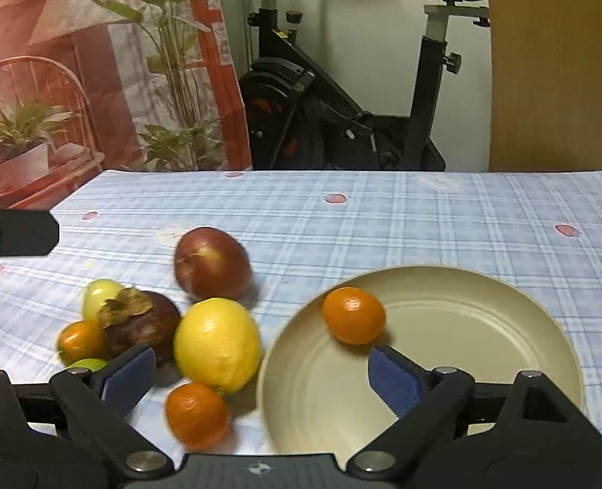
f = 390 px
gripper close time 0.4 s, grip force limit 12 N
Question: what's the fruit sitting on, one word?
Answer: Tablecloth

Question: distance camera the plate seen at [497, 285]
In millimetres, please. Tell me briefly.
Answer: I'd estimate 246mm.

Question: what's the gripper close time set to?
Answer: The gripper close time is 0.4 s.

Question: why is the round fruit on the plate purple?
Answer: It isn't purple, the fruit on the plate is orange.

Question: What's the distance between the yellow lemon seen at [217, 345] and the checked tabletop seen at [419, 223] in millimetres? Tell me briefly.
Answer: It's about 243mm.

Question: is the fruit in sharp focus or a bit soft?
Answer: A bit soft

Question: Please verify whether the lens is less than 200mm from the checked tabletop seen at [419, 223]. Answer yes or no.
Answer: no

